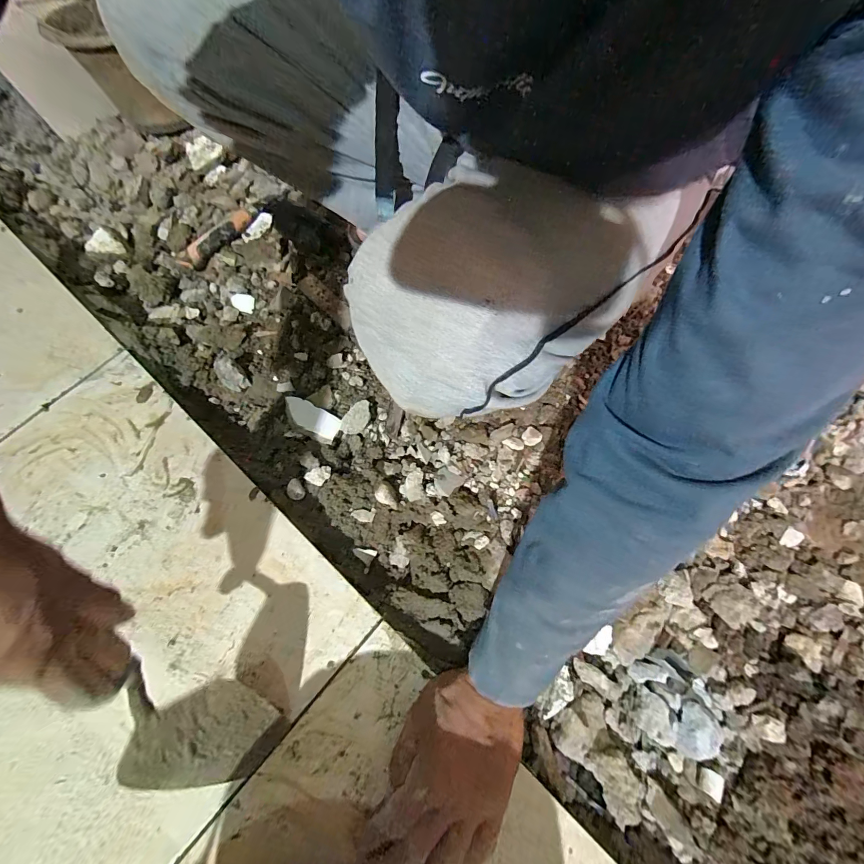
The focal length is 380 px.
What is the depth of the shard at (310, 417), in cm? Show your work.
Edges: (284, 399), (341, 431)
True span ≈ 8.4 cm
Span in the image = sqrt((341 - 284)^2 + (431 - 399)^2) = 65 px
Depth = focal length * true span / span in the image = 380 * 8.4 / 65 = 49.1 cm
